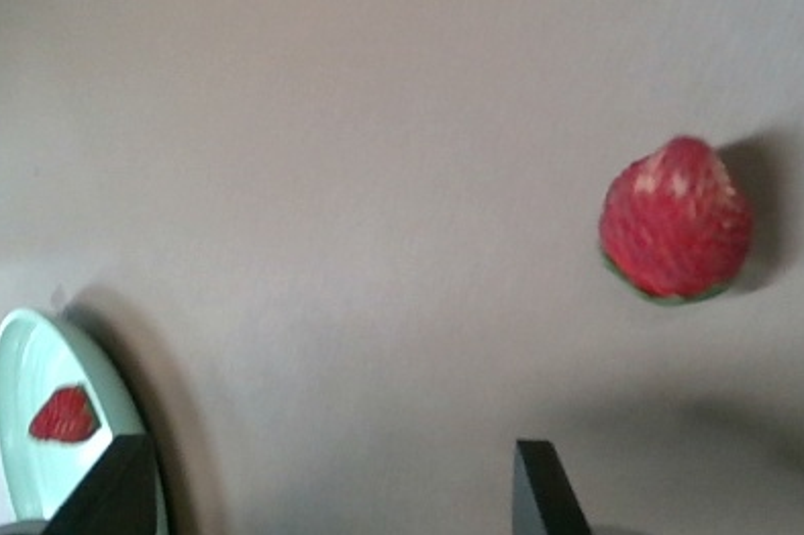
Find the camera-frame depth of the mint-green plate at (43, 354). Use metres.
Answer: 0.460 metres
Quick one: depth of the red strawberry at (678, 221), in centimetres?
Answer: 16.0 centimetres
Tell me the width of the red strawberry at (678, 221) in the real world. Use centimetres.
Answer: 3.1 centimetres
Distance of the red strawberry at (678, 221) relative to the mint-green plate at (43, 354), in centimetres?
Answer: 40.9 centimetres
